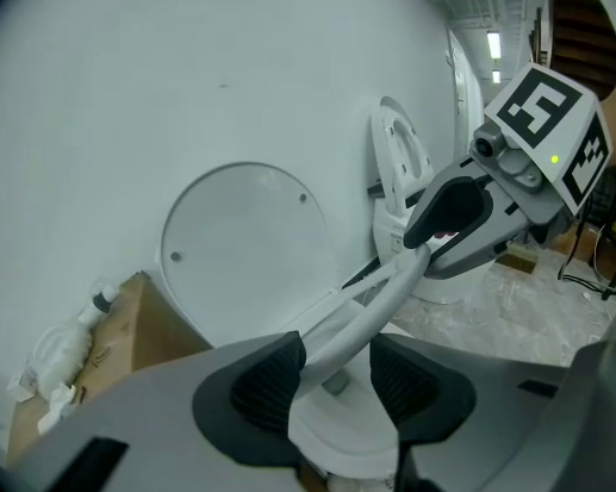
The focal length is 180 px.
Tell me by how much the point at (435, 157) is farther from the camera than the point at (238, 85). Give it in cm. 98.9
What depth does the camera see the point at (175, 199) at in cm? 25.7
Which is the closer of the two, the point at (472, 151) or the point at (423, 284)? point at (472, 151)
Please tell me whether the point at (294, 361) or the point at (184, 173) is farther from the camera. point at (184, 173)
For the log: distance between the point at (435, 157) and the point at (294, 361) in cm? 202.9
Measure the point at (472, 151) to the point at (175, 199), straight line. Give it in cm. 39.2
